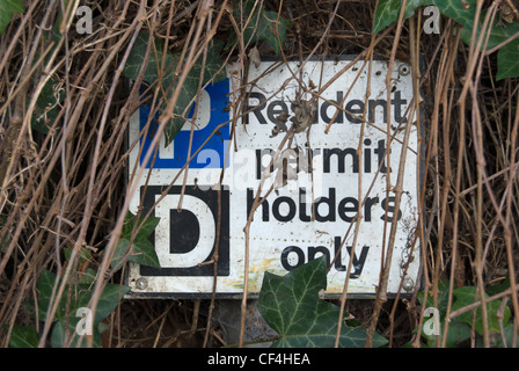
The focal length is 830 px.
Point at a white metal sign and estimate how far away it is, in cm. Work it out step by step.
Location: (295, 184)
Endpoints: (131, 266), (416, 136)
Size in the image = sqrt((416 - 131)^2 + (266 - 136)^2) = 313 px
Actual size ≈ 29.1 cm
Distance from the camera = focal length * actual size / size in the image = 830 * 29.1 / 313 = 77.2 cm
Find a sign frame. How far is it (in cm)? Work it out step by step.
Location: (145, 281)
Endpoints: (126, 295), (423, 151)
Size in the image = sqrt((423 - 126)^2 + (295 - 151)^2) = 330 px
Actual size ≈ 30.6 cm
Distance from the camera = focal length * actual size / size in the image = 830 * 30.6 / 330 = 77.0 cm
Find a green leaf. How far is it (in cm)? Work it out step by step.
Location: (305, 310)
Endpoints: (263, 279), (379, 346)
Size in the image = sqrt((379 - 263)^2 + (346 - 279)^2) = 134 px
Actual size ≈ 11.4 cm
Distance from the camera = focal length * actual size / size in the image = 830 * 11.4 / 134 = 70.6 cm
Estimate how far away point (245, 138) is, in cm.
77.8
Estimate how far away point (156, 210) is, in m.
0.77
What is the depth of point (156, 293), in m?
0.77
